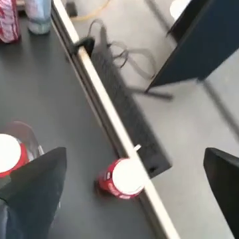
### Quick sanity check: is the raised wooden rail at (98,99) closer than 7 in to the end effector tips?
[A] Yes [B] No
B

